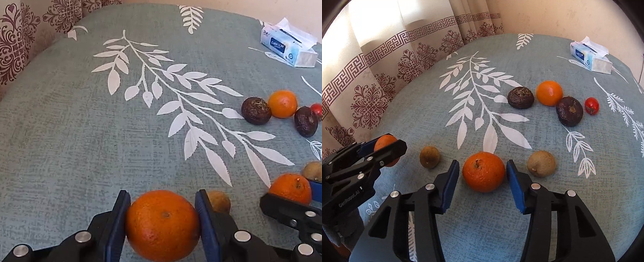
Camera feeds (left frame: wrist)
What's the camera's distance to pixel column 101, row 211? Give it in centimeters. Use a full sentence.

Pixel column 101, row 211 appears at a camera distance of 14.8 cm.

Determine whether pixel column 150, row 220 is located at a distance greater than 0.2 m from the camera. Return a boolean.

false

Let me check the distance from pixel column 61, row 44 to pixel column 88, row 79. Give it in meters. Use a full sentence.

The 3D distance between pixel column 61, row 44 and pixel column 88, row 79 comes to 0.140 m.

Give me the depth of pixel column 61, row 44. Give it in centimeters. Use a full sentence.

Measured from the camera, pixel column 61, row 44 is 33.3 cm away.

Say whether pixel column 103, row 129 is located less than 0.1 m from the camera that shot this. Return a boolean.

false

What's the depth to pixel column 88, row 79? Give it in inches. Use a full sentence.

Looking through the camera, pixel column 88, row 79 is about 10.3 in away.

